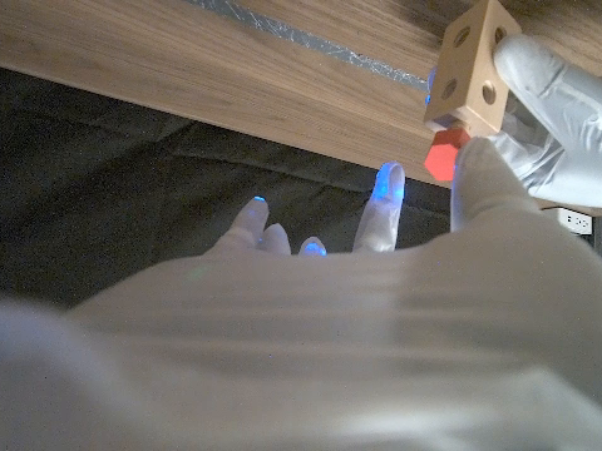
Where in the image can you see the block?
[472,69]

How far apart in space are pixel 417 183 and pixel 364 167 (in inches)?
5.71

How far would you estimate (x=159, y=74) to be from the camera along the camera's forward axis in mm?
402

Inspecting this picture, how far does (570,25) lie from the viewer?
22.0 cm

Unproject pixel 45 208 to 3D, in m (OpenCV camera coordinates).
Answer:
(-0.363, -0.021, 0.457)

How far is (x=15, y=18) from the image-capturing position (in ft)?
1.149

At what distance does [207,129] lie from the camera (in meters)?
0.518

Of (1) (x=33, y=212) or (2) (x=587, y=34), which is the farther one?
(1) (x=33, y=212)

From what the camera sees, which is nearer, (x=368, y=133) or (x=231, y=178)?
(x=368, y=133)

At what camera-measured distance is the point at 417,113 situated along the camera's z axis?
1.246 ft

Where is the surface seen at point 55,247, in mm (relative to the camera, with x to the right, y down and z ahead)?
(-351, 31, 457)

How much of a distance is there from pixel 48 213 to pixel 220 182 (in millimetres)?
236

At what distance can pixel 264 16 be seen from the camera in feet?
0.918

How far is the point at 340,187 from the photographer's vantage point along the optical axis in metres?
0.582

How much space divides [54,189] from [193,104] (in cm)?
23.0

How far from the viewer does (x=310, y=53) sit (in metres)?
0.314

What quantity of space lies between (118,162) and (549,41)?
57.7 centimetres
